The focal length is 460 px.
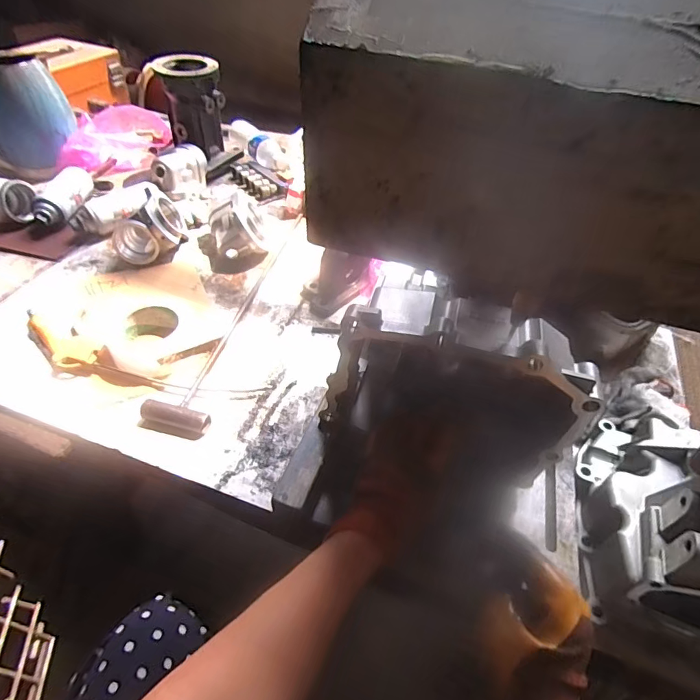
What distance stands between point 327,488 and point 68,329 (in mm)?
468

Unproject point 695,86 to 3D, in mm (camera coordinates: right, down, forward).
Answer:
(132, -101, 175)

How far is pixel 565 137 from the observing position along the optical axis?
19.4 cm

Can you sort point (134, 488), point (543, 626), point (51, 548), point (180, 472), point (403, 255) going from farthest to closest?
point (134, 488), point (51, 548), point (180, 472), point (543, 626), point (403, 255)

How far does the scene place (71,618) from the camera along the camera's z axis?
0.77 m

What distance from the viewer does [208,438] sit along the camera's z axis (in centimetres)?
56.1

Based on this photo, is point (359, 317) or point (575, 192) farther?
point (359, 317)

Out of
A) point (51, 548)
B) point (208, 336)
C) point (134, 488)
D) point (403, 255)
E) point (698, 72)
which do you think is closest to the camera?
point (698, 72)

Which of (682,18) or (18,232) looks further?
(18,232)

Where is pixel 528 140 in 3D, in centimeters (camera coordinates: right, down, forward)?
(7.8, -9.2, 19.9)

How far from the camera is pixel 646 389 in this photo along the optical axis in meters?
0.59

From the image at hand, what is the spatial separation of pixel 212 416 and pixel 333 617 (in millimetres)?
303

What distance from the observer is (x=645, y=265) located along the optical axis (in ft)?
0.75

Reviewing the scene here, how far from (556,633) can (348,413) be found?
0.26 meters

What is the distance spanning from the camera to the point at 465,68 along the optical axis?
0.19 meters

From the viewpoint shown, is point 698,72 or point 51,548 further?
point 51,548

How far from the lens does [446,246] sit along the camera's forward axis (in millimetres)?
256

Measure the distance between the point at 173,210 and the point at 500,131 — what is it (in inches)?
29.59

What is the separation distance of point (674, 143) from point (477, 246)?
0.309ft

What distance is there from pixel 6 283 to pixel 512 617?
2.754 feet

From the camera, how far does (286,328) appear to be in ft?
2.32

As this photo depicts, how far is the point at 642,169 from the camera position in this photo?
0.19m

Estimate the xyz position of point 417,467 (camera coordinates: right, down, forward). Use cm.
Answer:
(6.6, 11.5, 44.5)
